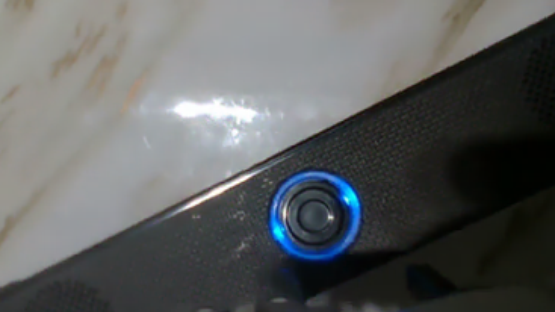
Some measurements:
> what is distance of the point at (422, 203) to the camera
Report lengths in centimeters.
roughly 27.3 cm
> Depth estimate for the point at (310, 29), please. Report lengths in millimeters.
roughly 332 mm
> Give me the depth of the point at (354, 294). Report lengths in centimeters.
roughly 33.0 cm
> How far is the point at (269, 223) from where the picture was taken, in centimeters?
roughly 27.7 cm
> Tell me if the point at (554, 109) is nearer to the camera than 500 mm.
yes
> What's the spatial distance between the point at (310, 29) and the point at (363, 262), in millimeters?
roughly 120 mm
